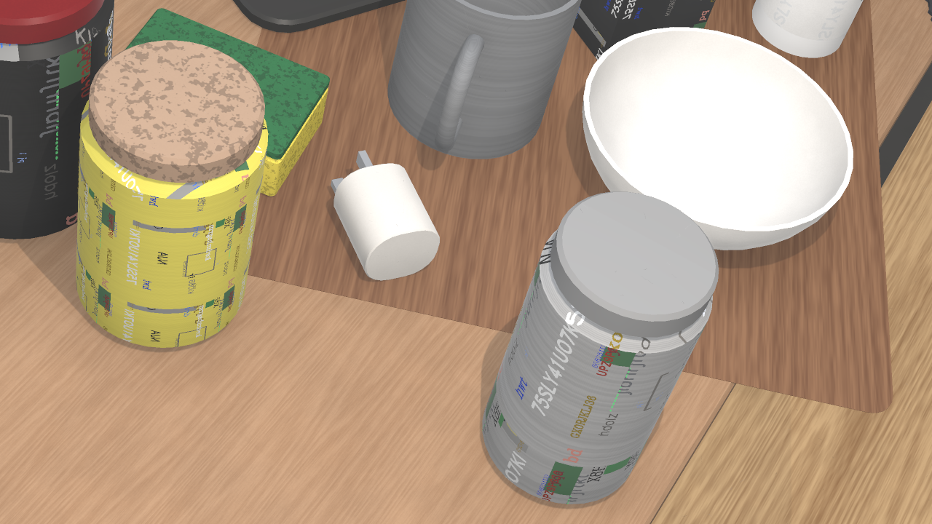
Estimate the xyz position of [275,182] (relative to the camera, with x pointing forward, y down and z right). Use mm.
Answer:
(866, -41, -99)

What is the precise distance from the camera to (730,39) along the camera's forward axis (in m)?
0.95

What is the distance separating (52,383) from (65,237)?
8.9 centimetres

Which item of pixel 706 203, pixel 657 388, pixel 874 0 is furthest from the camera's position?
pixel 874 0

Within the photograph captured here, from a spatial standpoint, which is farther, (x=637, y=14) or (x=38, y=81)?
(x=637, y=14)

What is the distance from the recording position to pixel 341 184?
85.2 centimetres

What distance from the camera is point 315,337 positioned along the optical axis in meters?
0.82

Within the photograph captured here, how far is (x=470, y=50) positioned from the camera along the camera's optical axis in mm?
842

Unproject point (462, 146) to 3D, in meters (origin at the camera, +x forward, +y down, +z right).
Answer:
(0.914, -0.063, -0.002)

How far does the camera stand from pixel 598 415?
727 mm

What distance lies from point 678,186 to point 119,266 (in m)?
0.33

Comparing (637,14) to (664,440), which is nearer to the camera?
(664,440)

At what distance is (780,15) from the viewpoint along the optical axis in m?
1.02

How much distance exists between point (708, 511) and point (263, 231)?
1.04 meters

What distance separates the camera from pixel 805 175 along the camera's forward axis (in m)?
0.93

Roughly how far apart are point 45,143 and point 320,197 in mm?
163

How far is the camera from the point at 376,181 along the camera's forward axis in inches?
33.32
